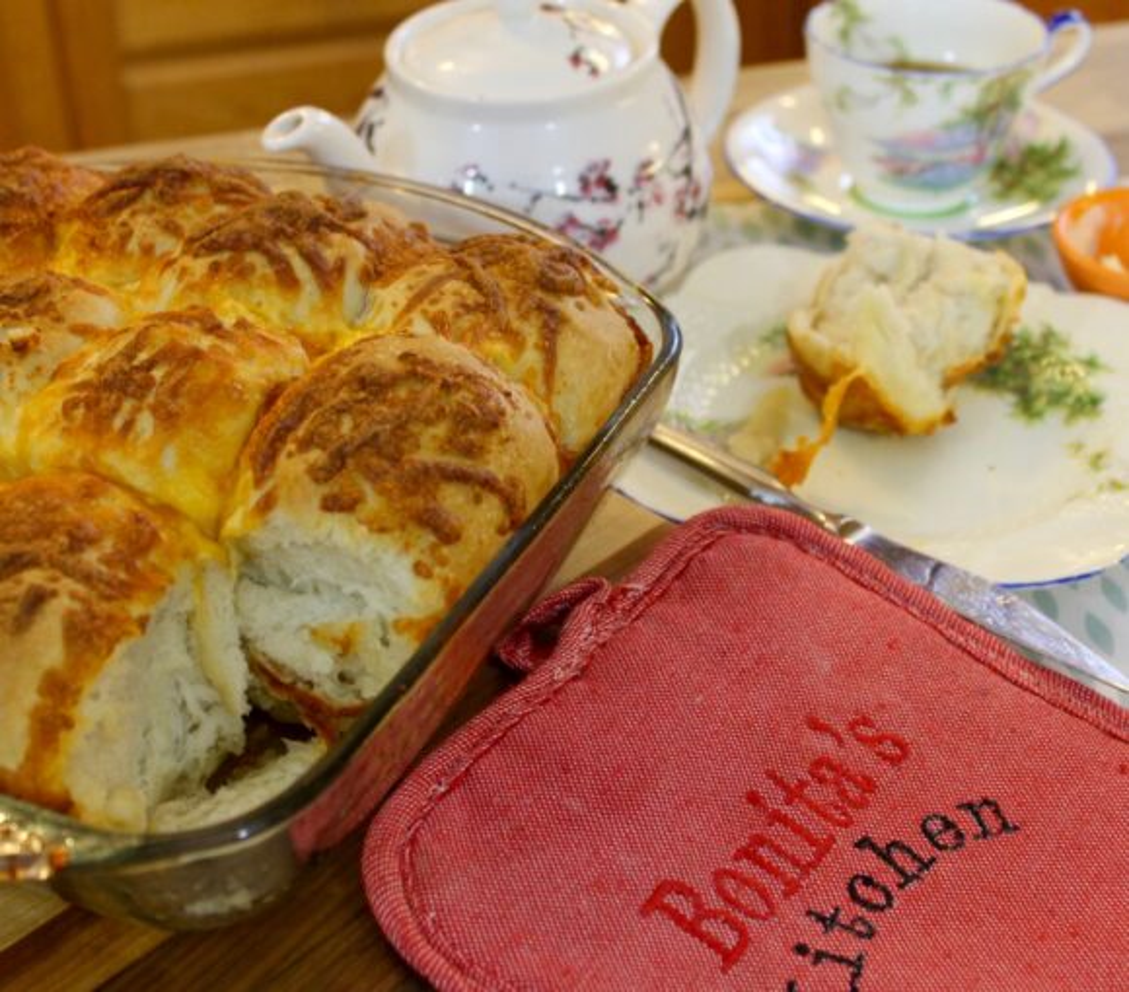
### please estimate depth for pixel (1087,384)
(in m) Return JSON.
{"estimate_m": 0.646}

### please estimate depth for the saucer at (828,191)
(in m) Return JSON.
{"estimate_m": 0.770}

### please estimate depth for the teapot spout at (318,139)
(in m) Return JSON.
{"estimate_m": 0.621}

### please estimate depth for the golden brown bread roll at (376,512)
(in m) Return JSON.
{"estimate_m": 0.477}

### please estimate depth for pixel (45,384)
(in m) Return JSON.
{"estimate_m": 0.514}

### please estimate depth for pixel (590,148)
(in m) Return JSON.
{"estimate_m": 0.651}

